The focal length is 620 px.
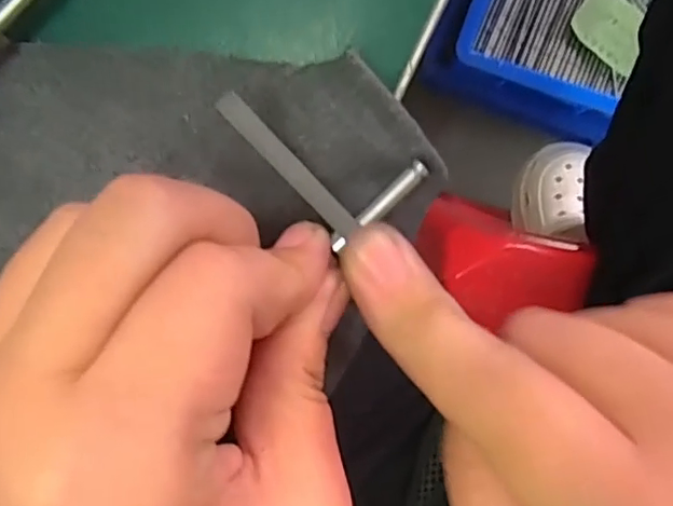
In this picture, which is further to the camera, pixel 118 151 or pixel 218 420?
pixel 118 151

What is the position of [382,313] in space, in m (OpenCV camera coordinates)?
(0.009, 0.013, 0.130)

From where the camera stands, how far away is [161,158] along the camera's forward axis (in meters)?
0.143

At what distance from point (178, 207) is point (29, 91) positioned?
6.7cm

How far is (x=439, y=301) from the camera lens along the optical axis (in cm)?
13.1

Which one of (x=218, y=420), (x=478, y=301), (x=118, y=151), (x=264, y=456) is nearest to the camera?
(x=218, y=420)

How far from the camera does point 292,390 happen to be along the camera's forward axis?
4.90 inches

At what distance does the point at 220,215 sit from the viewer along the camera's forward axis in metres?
0.116

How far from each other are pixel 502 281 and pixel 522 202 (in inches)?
10.59

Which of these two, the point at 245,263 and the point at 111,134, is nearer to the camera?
the point at 245,263

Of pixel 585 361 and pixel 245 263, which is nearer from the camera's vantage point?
pixel 245 263

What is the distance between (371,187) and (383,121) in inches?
0.60

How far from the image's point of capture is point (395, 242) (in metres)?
0.134

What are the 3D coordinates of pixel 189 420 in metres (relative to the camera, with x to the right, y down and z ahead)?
(-0.022, 0.025, 0.091)

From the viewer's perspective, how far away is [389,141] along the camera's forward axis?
0.138 m

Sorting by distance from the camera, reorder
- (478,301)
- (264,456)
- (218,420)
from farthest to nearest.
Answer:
(478,301)
(264,456)
(218,420)

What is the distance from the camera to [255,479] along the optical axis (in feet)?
0.382

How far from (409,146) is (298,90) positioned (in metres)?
0.027

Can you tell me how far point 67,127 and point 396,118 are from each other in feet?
0.251

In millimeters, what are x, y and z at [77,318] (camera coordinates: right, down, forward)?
(-40, 10, 92)

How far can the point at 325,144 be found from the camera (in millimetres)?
136

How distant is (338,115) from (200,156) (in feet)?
0.111

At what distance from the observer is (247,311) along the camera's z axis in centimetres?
10.4
